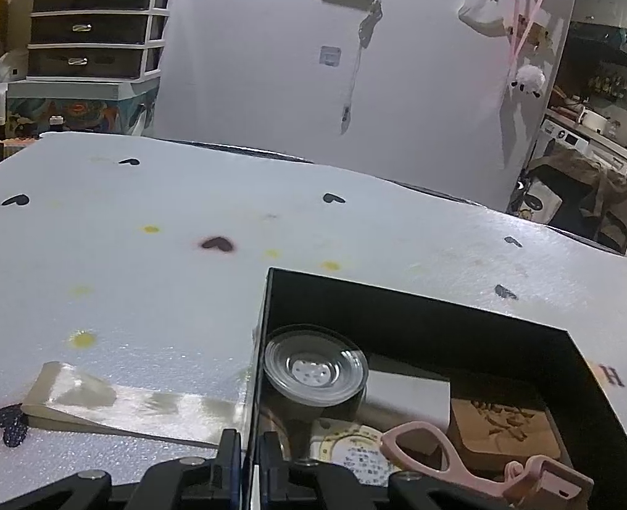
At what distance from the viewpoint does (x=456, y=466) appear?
206mm

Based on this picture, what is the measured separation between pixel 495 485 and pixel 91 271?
30.4 centimetres

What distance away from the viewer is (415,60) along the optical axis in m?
1.221

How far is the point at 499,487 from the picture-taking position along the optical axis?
197 millimetres

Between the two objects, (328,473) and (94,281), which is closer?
(328,473)

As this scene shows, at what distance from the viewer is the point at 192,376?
24.9 centimetres

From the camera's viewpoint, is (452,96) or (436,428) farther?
(452,96)

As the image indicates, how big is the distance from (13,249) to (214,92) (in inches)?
41.47

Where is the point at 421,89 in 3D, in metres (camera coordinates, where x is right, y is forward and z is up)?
(0.319, 1.260, 0.487)

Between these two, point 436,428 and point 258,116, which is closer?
point 436,428

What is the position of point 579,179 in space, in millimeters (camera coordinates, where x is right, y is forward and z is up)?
(829, 1252, 263)

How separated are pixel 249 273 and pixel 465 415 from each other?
0.651 feet

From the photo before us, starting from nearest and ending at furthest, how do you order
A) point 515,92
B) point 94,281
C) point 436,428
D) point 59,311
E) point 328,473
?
1. point 328,473
2. point 436,428
3. point 59,311
4. point 94,281
5. point 515,92

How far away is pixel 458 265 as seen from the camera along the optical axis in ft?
1.555

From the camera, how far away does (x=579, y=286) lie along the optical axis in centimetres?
52.9

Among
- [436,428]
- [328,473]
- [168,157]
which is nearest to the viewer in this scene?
[328,473]

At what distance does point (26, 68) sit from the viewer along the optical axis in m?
1.040

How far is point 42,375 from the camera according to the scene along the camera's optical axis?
0.209 meters

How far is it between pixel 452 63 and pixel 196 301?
1.189m

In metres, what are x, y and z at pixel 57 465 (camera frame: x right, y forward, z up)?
(-0.119, 0.174, -0.096)

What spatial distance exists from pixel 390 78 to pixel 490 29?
13.61 inches

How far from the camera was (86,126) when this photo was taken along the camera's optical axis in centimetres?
98.6

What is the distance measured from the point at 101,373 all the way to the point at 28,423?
0.054 meters
